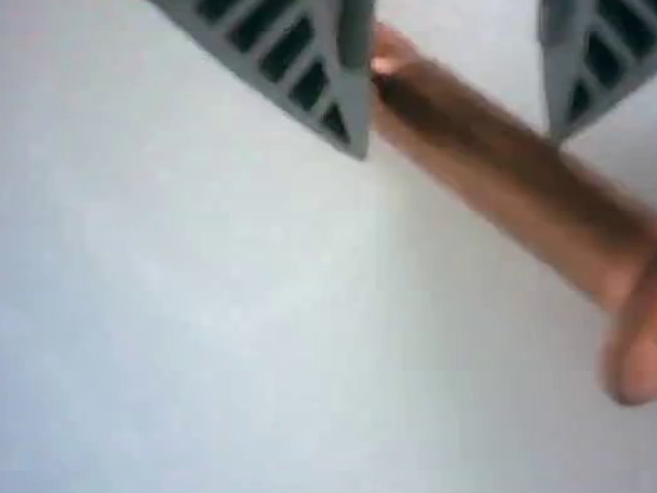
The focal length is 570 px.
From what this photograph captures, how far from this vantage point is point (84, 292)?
0.402ft

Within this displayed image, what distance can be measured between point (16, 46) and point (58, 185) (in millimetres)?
27

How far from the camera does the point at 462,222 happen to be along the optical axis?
14.0 centimetres

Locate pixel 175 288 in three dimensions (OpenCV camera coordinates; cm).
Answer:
(-3.4, 0.9, 12.7)

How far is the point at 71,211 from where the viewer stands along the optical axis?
11.8 cm

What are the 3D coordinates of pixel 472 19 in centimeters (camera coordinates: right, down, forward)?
(3.2, -5.1, 12.7)

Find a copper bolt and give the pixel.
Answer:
(512, 189)

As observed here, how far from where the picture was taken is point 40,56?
0.109 metres

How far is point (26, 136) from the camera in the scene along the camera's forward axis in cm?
11.2

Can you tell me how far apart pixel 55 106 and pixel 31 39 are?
1.3 cm

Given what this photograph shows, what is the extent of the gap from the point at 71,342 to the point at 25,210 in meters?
0.030

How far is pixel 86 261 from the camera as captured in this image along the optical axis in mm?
121

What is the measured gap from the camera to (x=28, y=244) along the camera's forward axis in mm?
118

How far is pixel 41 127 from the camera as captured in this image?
0.370 ft
